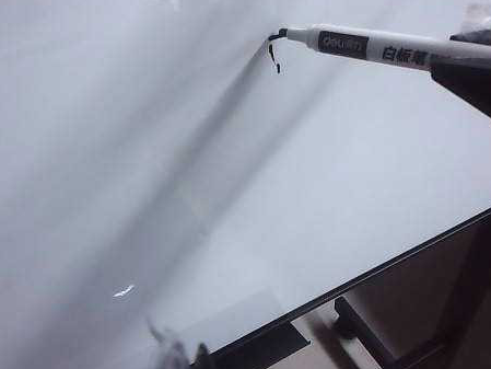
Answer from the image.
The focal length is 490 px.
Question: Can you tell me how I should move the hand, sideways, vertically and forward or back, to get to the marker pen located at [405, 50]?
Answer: About 8.7 cm to the right, 1.3 cm up and 16.6 cm forward.

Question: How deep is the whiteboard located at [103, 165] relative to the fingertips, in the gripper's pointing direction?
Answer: 18.4 cm ahead.

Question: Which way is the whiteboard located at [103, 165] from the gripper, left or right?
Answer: Pretty sure it's left.

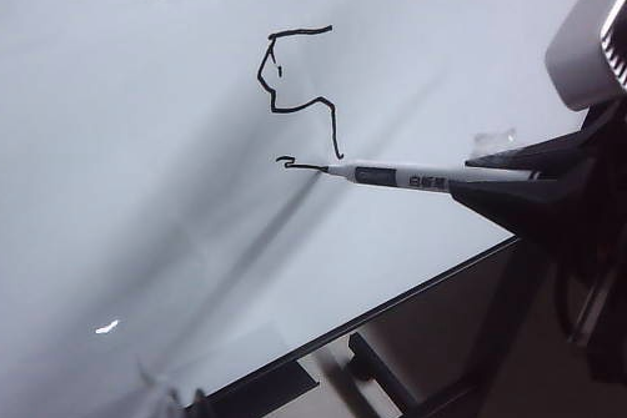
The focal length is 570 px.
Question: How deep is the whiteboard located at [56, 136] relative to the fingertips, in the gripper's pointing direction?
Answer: 17.6 cm ahead.

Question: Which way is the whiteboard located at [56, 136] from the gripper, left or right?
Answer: Pretty sure it's left.

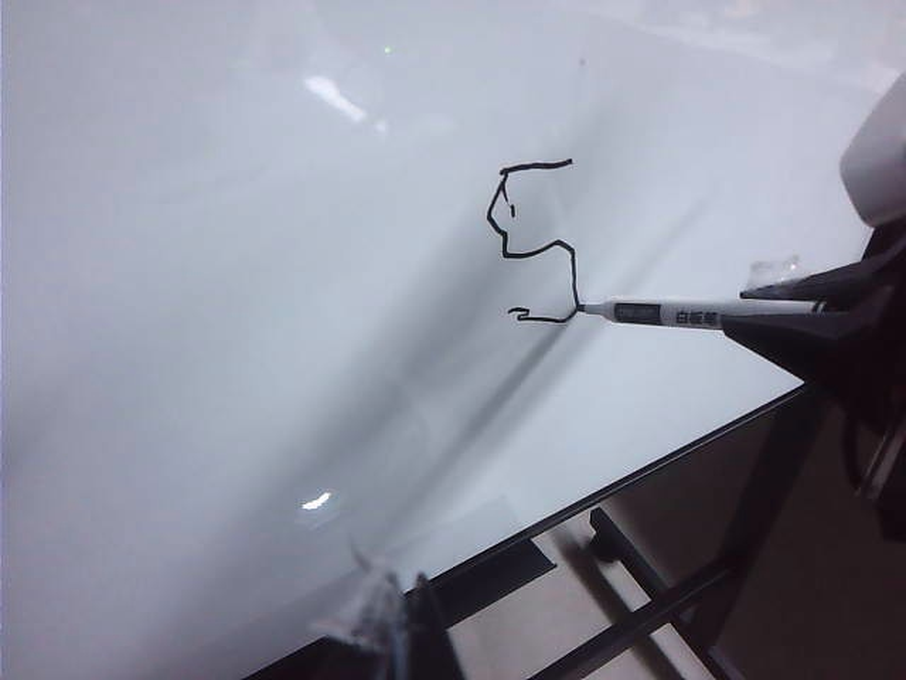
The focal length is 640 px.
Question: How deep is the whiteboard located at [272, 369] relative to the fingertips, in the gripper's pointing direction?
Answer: 18.3 cm ahead.

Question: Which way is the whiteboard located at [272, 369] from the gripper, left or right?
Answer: Pretty sure it's left.

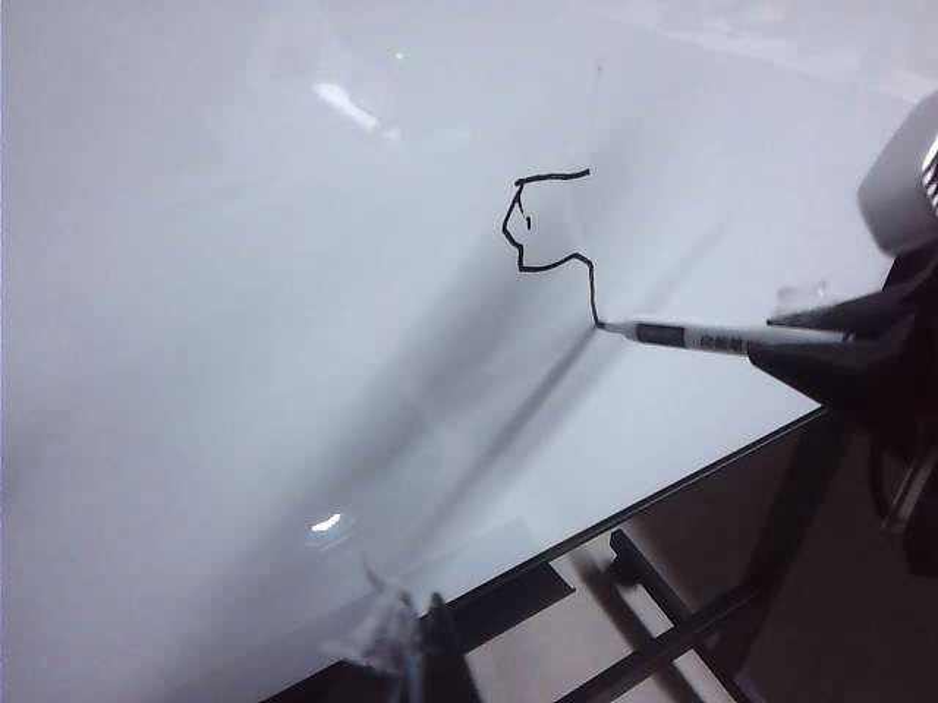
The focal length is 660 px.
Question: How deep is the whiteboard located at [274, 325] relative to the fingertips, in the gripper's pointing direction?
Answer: 17.8 cm ahead.

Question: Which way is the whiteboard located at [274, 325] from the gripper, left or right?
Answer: Pretty sure it's left.

